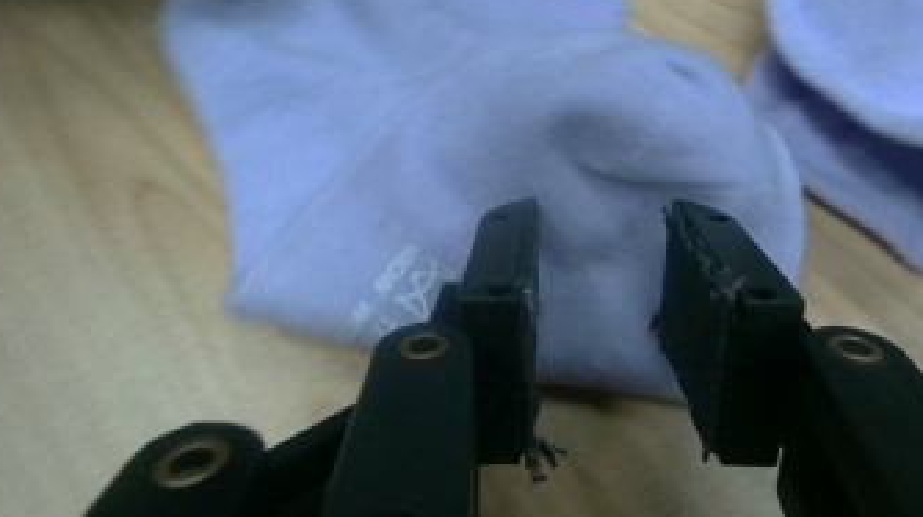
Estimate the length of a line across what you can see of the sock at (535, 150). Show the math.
Actual span: about 12.5 cm
Opposite edges: (182, 81), (800, 202)
Span in the image = sqrt((800 - 182)^2 + (202 - 81)^2) = 630 px
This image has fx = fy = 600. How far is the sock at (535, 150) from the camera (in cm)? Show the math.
Depth = focal length * actual span / span in the image = 600 * 12.5 / 630 = 11.9 cm
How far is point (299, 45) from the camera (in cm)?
13.0
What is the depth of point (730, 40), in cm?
14.4
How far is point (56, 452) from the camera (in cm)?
9.8
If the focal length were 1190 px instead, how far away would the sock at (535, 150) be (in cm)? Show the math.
Depth = focal length * actual span / span in the image = 1190 * 12.5 / 630 = 23.6 cm
